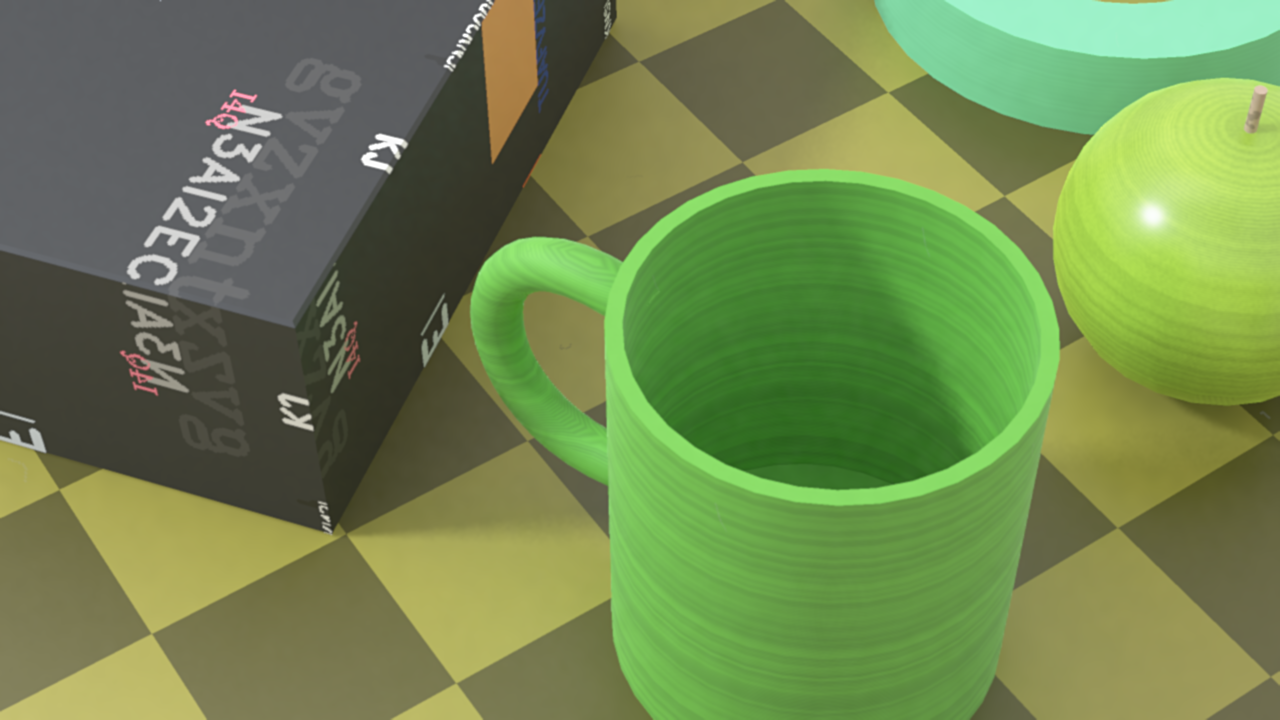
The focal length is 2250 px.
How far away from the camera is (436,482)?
45.9 cm

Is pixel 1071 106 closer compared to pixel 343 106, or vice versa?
pixel 343 106

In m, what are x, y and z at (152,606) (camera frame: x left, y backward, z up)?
(0.095, -0.439, -0.048)

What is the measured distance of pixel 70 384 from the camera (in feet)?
1.45

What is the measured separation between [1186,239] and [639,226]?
0.429ft

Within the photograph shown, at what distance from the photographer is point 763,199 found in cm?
39.9

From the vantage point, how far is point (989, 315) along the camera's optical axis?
39.8 cm

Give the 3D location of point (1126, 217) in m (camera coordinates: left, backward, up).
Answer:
(-0.095, -0.437, 0.028)

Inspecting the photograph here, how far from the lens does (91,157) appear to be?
1.419 ft

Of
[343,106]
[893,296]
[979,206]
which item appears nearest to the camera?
[893,296]

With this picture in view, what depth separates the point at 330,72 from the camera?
1.471 feet

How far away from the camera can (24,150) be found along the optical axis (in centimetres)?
43.4

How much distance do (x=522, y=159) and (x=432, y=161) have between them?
0.06m

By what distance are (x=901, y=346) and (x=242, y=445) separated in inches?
5.07

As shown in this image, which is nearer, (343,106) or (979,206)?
(343,106)

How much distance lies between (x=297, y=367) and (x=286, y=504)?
0.148 feet

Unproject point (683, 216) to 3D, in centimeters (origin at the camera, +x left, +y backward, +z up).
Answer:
(-0.8, -39.1, 2.5)

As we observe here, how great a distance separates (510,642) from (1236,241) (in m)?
0.16

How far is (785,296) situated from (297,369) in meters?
0.09

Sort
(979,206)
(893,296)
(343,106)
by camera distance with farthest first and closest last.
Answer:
1. (979,206)
2. (343,106)
3. (893,296)

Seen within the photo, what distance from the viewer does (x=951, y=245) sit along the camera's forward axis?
39.7 cm

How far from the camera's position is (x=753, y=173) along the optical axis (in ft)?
1.70
